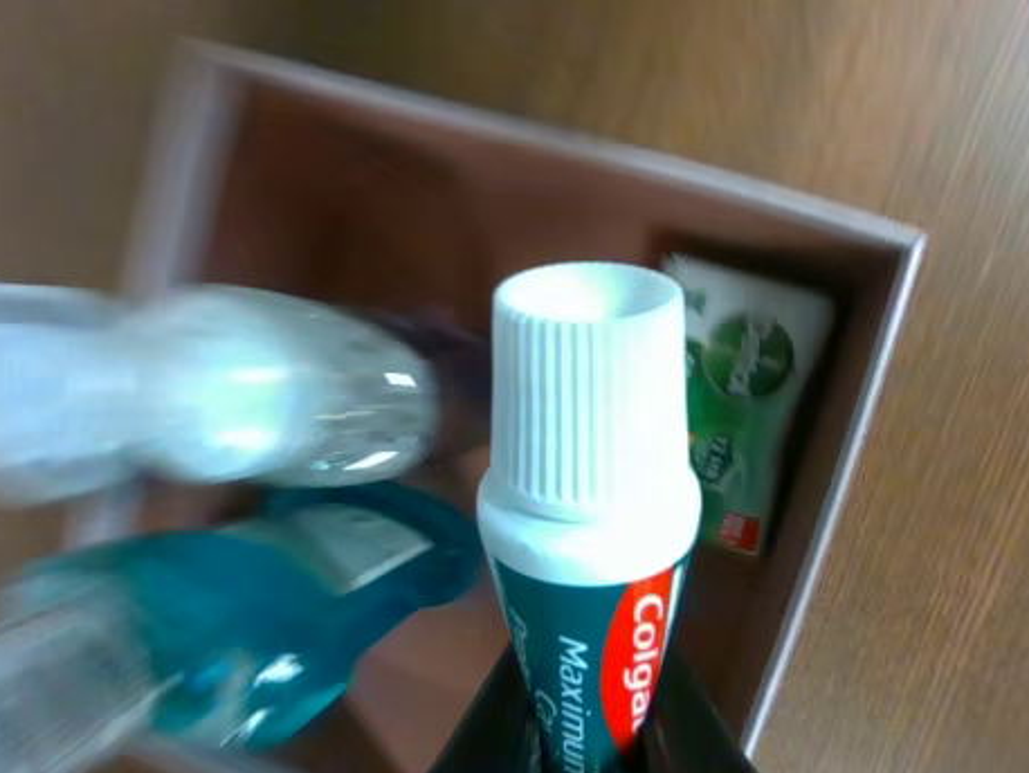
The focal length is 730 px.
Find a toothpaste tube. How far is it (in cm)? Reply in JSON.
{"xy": [589, 502], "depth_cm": 6.1}
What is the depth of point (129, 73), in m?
0.299
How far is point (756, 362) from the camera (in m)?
0.226
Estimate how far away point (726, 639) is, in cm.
26.2
